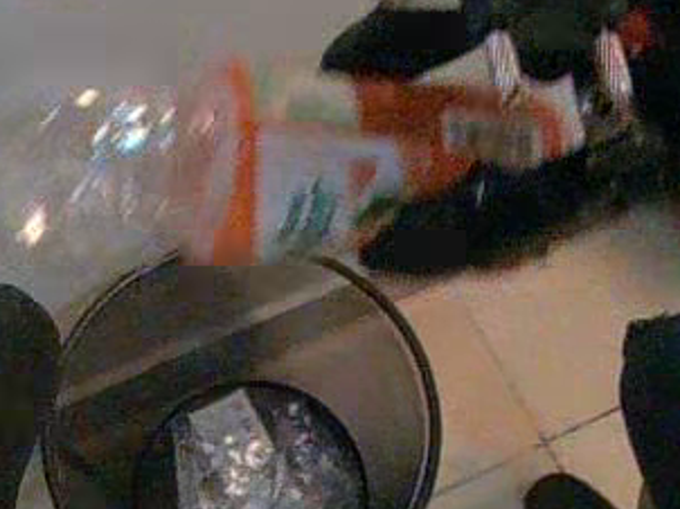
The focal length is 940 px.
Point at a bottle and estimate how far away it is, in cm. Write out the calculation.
Position in the image: (273, 163)
Opposite edges: (202, 82), (216, 264)
Span in the image = √((216 − 202)² + (264 − 82)²) = 183 px
Physical span ≈ 3.9 cm
Depth = focal length × physical span ÷ span in the image = 940 × 3.9 ÷ 183 = 20.0 cm
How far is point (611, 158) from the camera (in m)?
0.181
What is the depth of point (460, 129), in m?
0.191
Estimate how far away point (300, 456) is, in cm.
79.1
